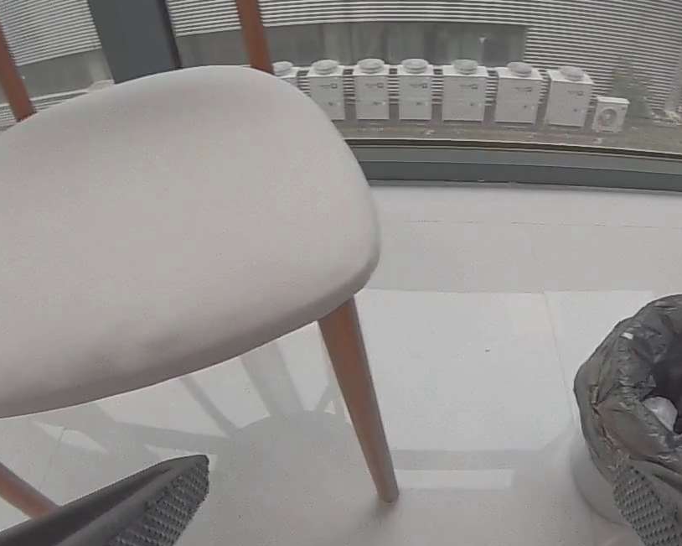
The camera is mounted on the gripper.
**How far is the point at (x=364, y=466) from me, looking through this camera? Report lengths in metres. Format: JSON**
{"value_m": 0.563}

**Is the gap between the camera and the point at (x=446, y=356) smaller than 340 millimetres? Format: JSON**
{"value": false}

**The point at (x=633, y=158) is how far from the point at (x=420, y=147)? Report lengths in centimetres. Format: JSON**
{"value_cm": 52.5}

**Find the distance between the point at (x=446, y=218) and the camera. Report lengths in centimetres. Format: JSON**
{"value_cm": 86.7}

